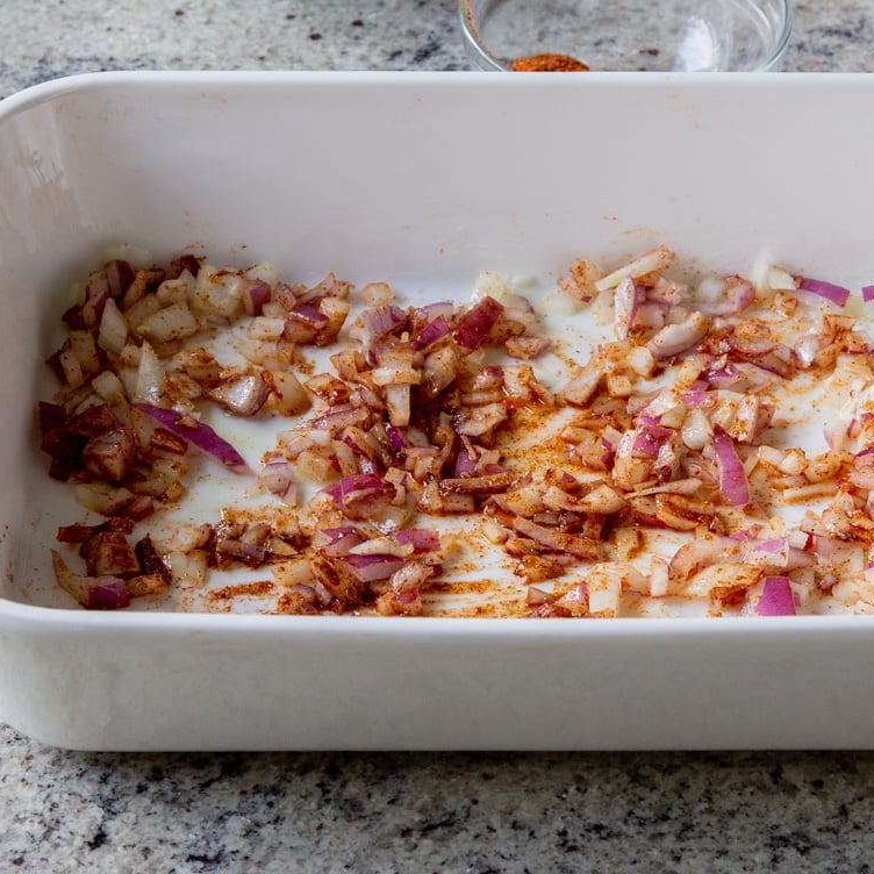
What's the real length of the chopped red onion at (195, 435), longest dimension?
roughly 3.1 centimeters
